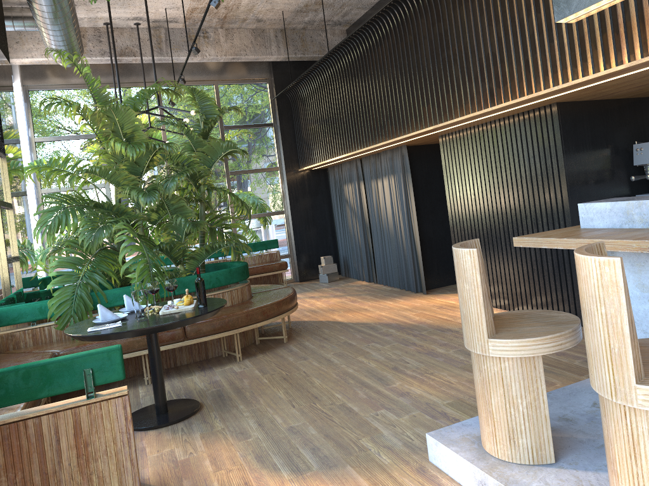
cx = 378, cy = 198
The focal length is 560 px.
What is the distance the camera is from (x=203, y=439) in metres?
3.58

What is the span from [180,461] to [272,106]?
782 centimetres

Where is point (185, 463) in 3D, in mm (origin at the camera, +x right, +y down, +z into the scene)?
(-1115, 1541, 3261)

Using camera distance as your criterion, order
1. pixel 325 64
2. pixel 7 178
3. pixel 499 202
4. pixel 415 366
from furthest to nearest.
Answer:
1. pixel 325 64
2. pixel 499 202
3. pixel 7 178
4. pixel 415 366

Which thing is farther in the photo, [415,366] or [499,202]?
[499,202]

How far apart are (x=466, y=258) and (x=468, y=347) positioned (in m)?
0.43

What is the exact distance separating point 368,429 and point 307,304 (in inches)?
181

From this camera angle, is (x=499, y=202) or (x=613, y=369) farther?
(x=499, y=202)

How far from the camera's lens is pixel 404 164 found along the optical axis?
7.62 m

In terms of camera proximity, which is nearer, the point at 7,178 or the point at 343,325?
the point at 7,178

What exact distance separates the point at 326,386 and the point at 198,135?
3.38m

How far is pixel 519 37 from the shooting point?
4.69 m

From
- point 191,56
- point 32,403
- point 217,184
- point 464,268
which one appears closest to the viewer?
point 464,268

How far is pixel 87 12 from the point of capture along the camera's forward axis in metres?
7.86

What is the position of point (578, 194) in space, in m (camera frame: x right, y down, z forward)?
(1.81, -0.03, 5.07)

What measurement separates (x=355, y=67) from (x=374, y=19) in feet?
3.44

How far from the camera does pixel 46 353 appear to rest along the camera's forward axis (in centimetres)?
455

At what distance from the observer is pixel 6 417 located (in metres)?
2.49

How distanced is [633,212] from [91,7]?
24.7 feet

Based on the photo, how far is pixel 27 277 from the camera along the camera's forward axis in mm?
5350

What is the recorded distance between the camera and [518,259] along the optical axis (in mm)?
5743

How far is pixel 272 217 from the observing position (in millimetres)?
10329

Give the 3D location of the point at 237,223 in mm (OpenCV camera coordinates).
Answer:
(-1738, 318, 6979)
